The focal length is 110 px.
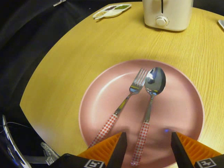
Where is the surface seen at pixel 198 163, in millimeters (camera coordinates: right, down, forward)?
(56, 68, 43)

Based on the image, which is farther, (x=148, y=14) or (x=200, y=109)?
(x=148, y=14)

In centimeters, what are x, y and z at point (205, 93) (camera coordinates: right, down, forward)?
(16.7, 1.8, 15.2)

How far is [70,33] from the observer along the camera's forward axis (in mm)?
459

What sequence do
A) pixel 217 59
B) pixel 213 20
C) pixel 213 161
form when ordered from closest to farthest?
1. pixel 213 161
2. pixel 217 59
3. pixel 213 20

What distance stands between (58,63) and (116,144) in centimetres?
33.2

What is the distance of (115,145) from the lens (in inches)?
4.40

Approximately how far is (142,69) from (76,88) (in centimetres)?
15.7

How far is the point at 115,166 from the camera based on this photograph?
0.081m

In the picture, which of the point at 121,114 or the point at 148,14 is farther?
the point at 148,14

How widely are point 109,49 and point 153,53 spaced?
0.380ft

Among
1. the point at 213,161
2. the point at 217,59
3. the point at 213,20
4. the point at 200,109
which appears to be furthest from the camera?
the point at 213,20

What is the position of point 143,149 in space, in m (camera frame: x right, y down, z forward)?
(0.041, 0.116, 0.142)

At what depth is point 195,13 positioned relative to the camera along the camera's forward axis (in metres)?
0.293

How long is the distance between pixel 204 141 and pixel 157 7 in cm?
35.0

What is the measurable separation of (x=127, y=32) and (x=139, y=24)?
0.199 feet

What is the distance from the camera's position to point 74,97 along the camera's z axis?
0.816ft

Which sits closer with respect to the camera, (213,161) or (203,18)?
(213,161)

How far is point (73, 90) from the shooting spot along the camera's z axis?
0.853 feet

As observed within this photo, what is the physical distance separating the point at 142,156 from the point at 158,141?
0.039 metres

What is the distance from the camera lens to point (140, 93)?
19.3cm

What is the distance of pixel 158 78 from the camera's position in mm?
185

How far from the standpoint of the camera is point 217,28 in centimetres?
21.5
